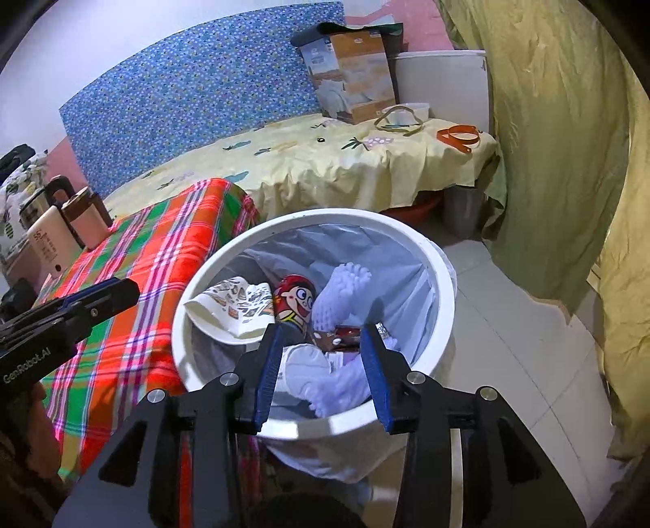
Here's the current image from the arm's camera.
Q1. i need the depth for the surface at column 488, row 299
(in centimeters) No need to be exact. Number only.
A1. 73

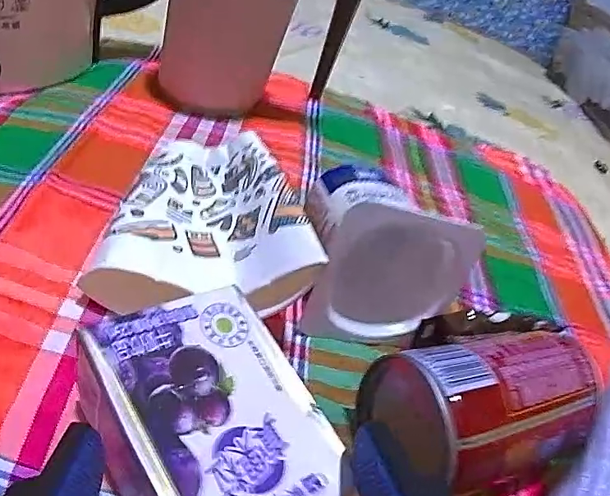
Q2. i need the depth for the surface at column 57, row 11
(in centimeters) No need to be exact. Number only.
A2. 27

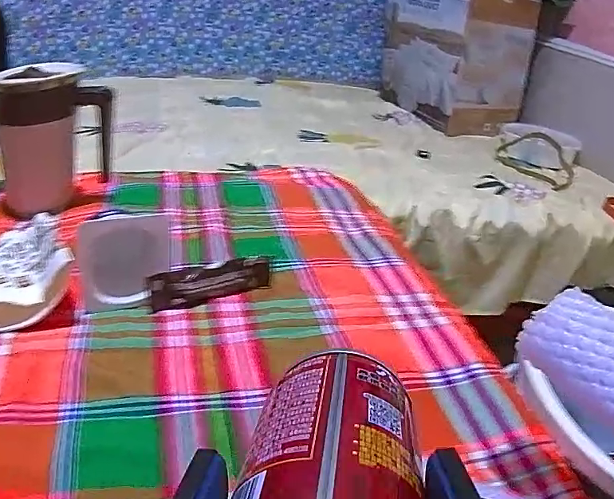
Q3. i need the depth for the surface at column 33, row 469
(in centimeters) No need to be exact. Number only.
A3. 19

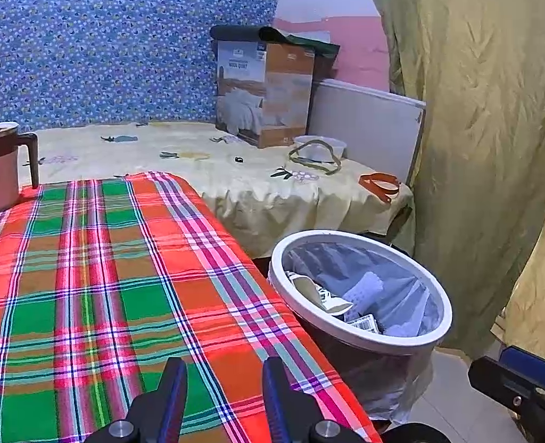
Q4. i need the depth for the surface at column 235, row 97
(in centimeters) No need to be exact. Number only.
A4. 152

